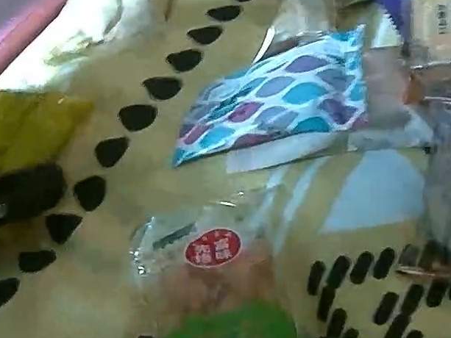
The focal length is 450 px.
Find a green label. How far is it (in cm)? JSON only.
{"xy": [253, 335], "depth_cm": 10.2}
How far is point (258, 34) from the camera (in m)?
0.181
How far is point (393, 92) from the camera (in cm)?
12.9
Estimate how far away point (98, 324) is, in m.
0.130
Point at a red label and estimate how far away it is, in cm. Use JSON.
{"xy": [212, 248], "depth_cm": 11.1}
